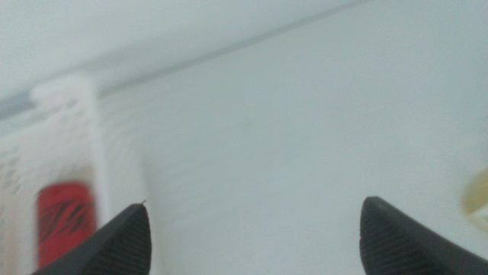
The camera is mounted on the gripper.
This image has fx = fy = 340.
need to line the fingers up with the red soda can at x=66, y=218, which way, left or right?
Left, that's it.
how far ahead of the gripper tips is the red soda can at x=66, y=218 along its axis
Around 7.9 in forward.
